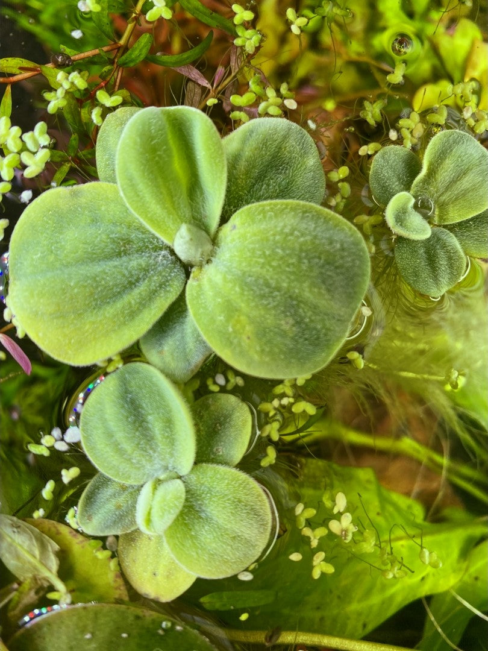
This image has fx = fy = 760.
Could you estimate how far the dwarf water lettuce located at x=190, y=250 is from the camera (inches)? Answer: 5.0
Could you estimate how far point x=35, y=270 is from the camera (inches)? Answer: 5.1
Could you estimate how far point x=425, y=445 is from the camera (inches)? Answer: 6.4
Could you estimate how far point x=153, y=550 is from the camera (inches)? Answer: 5.7
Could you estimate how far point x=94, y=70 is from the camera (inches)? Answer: 5.9
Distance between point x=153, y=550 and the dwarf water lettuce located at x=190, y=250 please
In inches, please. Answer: 2.3
